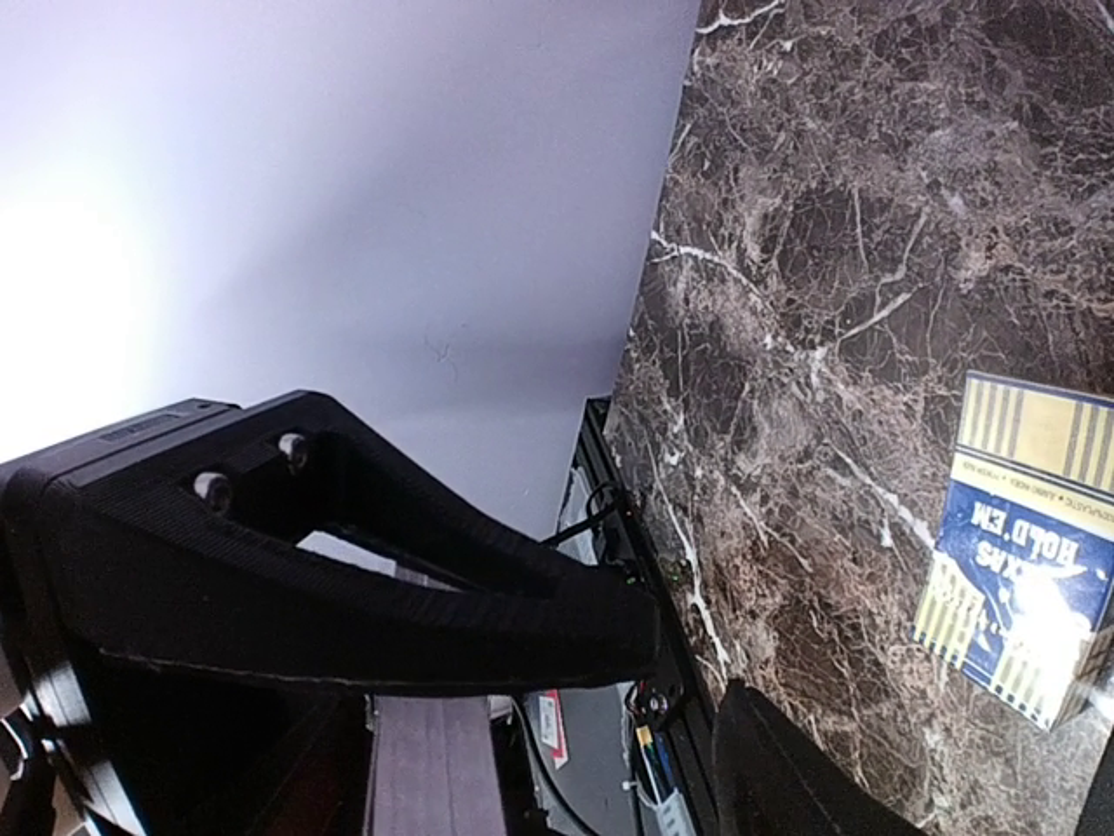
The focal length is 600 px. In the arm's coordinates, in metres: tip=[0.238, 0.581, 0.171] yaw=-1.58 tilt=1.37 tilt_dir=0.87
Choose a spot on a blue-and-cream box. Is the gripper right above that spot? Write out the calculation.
Blue-and-cream box: at (1015, 608)
Where the gripper would land: (543, 721)
Offset right in the image ≈ 0.001 m
Offset up in the image ≈ 0.005 m
Image right, in the arm's axes = (cos(yaw), sin(yaw)) = (cos(-1.58), sin(-1.58)) = (-0.009, -1.000)
Image up, in the arm's axes = (-sin(yaw), cos(yaw)) = (1.000, -0.009)
Move = offset right × image right + offset up × image up = 0.001 × (-0.009, -1.000) + 0.005 × (1.000, -0.009) = (0.005, -0.001) m
New position = tip + move = (0.238, 0.581) + (0.005, -0.001) = (0.243, 0.580) m
Length of the move = √(0.005² + (-0.001)²) = 0.005 m
Lined up (within 0.02 m)? 0.005 < 0.02, so yes
